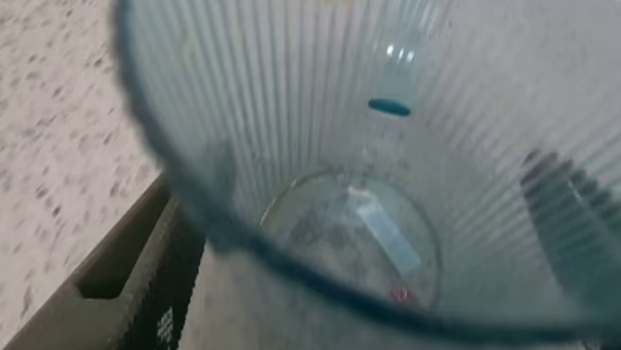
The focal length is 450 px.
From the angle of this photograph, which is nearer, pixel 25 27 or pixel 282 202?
pixel 282 202

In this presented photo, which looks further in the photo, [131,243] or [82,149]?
[82,149]

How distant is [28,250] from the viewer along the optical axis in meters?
0.144

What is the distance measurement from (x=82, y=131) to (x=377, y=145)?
0.349 feet

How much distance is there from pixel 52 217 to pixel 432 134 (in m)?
0.132

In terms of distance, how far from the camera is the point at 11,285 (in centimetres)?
13.9

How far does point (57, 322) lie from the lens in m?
0.072

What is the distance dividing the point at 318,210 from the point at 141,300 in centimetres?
8.9

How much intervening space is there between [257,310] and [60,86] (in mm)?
112

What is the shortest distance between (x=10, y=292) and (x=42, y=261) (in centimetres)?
1.2

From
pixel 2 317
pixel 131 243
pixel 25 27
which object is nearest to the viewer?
pixel 131 243

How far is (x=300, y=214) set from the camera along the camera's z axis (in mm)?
159

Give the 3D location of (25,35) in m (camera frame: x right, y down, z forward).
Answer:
(-0.112, -0.055, 0.184)

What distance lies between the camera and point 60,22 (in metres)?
0.188

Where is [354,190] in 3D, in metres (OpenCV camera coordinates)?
(0.017, 0.006, 0.164)

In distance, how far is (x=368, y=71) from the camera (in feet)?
0.533

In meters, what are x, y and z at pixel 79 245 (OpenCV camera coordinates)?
(-0.073, 0.022, 0.146)

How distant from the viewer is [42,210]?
0.494 ft

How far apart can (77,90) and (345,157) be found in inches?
4.06

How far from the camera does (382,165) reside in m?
0.168

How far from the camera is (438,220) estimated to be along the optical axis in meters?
0.159

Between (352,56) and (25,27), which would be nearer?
(352,56)

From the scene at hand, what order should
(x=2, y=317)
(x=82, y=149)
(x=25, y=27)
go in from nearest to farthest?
(x=2, y=317), (x=82, y=149), (x=25, y=27)
